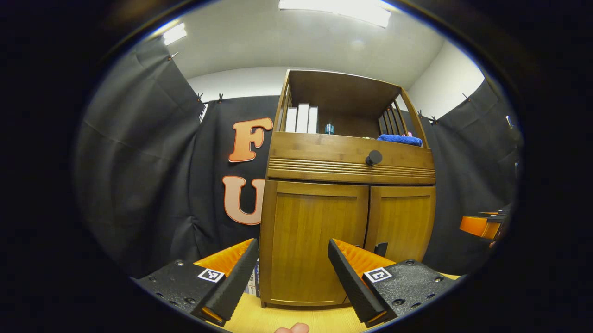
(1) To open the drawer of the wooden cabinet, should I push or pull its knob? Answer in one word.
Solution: Pull
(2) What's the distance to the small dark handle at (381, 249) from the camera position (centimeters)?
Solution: 31.3
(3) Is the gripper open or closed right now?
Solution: The gripper is open.
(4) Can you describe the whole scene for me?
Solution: A wooden cabinet with an open shelf, a drawer and two lower doors stands in front of dark curtains. White upright items and something blue sit on the shelf, and large orange letters F and U hang to the left. Two black and orange gripper fingers reach in from the bottom of the view.
